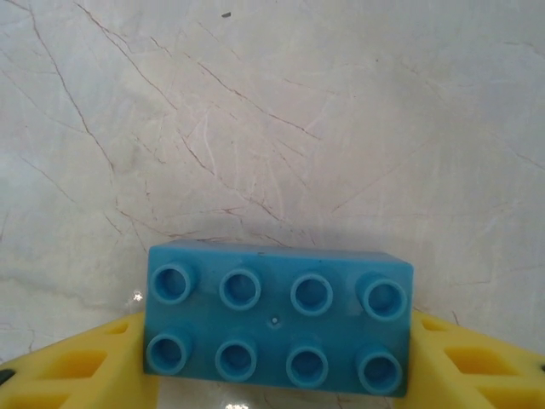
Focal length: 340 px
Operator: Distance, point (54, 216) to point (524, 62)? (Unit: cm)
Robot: 14.8 centimetres
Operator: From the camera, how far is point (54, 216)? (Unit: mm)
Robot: 104 millimetres
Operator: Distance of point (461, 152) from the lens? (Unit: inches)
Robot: 3.8 inches
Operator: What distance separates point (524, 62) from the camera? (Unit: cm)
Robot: 9.6 centimetres
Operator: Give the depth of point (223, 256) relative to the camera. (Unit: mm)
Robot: 78 millimetres
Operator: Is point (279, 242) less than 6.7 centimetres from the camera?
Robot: No
